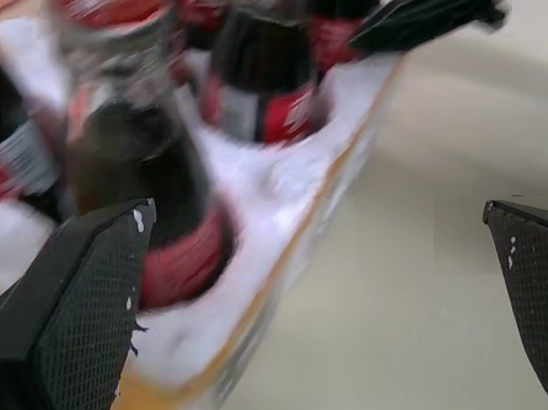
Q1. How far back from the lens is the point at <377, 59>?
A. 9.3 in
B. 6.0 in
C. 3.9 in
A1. A.

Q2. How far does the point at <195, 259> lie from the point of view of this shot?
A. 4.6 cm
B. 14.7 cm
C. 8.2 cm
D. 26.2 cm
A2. B.

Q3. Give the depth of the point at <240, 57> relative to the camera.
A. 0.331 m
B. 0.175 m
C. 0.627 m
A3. B.

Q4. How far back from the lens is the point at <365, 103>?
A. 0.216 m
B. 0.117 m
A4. A.

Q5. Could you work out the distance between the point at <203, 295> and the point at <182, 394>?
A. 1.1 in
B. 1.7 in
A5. A.

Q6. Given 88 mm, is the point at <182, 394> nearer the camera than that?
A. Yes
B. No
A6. B.

